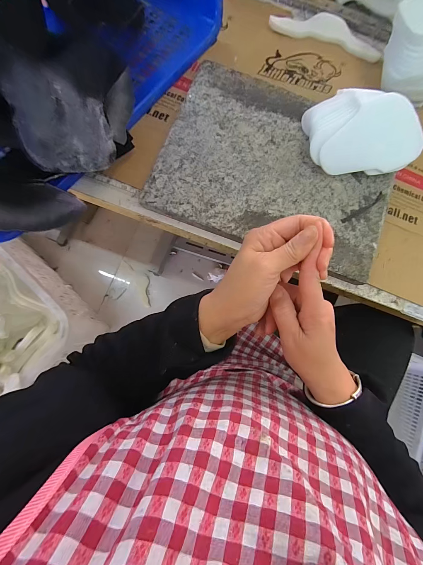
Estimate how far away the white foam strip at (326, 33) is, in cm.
51.4
